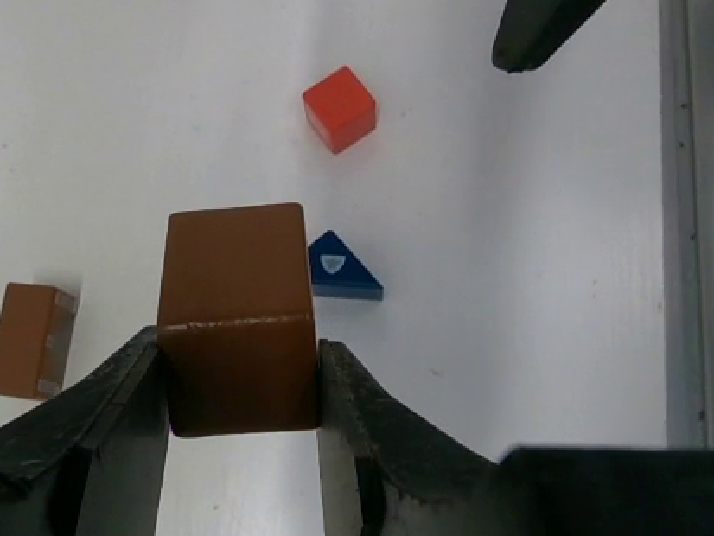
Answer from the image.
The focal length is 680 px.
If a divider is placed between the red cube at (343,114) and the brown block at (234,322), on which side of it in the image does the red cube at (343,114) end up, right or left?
right
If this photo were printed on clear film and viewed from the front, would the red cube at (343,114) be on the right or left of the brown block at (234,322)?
right
